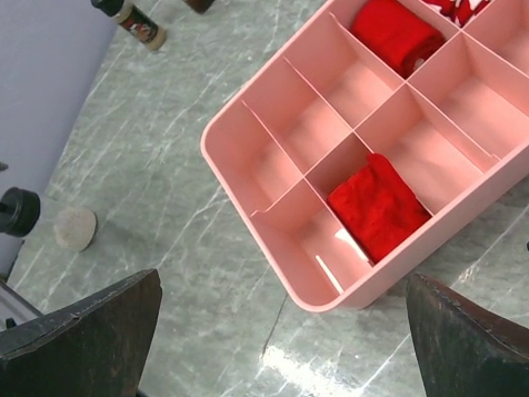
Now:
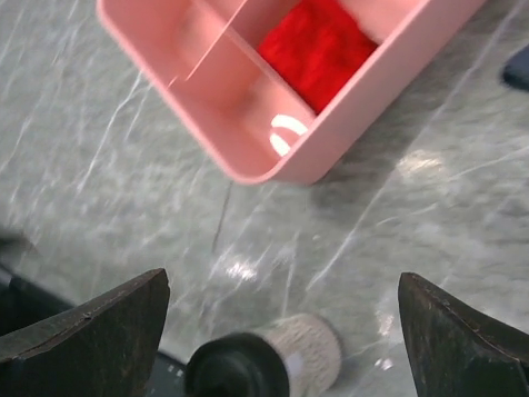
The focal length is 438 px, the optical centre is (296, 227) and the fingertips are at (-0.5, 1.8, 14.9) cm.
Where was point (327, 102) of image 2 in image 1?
[383, 255]
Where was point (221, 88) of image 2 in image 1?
[291, 218]
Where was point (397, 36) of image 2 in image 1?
[448, 211]
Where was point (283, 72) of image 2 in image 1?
[348, 221]
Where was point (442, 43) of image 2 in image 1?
[481, 211]
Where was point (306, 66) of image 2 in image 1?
[367, 218]
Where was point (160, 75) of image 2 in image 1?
[244, 205]
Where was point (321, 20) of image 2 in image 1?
[383, 182]
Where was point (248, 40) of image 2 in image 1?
[321, 189]
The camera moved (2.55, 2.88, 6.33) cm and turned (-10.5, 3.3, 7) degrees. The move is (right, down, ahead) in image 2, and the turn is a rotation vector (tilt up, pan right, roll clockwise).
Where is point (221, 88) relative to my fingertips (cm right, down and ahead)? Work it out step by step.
Same point in image 1: (291, 218)
Lens distortion: small
Corrected for the turn = (291, 218) rotated by (10.5, -3.3, -7) degrees = (259, 139)
Shift in y = 139 - 88 = 51 px
Pixels from centre = 139 - 227 = -88 px
Depth = (focal length × move down - pixels from centre × move ahead) / shift = (438 × 2.88 - (-88) × 6.33) / 51 = (1261.44 - (-557.04)) / 51 = 1818.48 / 51 = 35.7 cm
Right of the camera = (x - centre x) × depth / focal length = (221 - 296) × 35.7 / 438 = -6.1 cm
Down from the camera = (y - centre y) × depth / focal length = (88 - 227) × 35.7 / 438 = -11.3 cm
Offset = (right, down, depth) - fingertips = (-6.1, -11.3, 35.7) - (-0.5, 1.8, 14.9) = (-5.6, -13.1, 20.8) cm
Between the fingers? no
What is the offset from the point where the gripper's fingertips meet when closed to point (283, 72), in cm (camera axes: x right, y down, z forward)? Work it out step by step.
Same point in image 1: (348, 221)
Lens distortion: small
Corrected for the turn = (348, 221) rotated by (10.5, -3.3, -7) degrees = (317, 135)
Shift in y = 135 - 72 = 63 px
Pixels from centre = 135 - 227 = -92 px
Depth = (focal length × move down - pixels from centre × move ahead) / shift = (438 × 2.88 - (-92) × 6.33) / 63 = (1261.44 - (-582.36)) / 63 = 1843.8 / 63 = 29.3 cm
Right of the camera = (x - centre x) × depth / focal length = (283 - 296) × 29.3 / 438 = -0.9 cm
Down from the camera = (y - centre y) × depth / focal length = (72 - 227) × 29.3 / 438 = -10.4 cm
Offset = (right, down, depth) - fingertips = (-0.9, -10.4, 29.3) - (-0.5, 1.8, 14.9) = (-0.4, -12.2, 14.4) cm
Between the fingers? no
